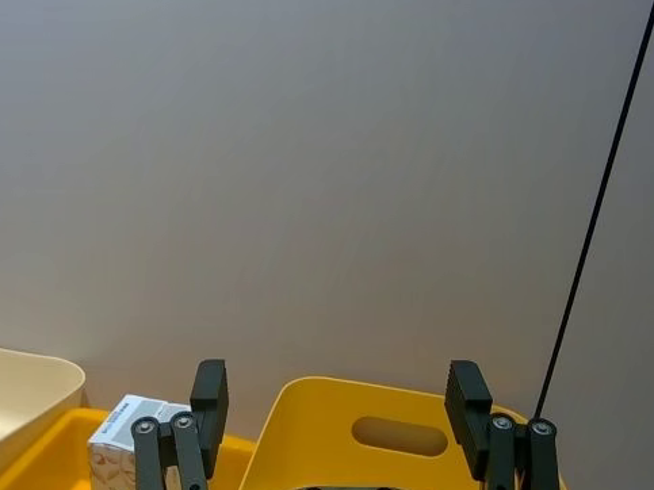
- point (x=436, y=332) z-depth (mm): 426
- point (x=72, y=207) camera distance (mm): 440
- depth at point (x=100, y=122) (mm): 415
- camera depth of point (x=172, y=232) (mm): 433
- measured depth of point (x=155, y=110) (mm): 406
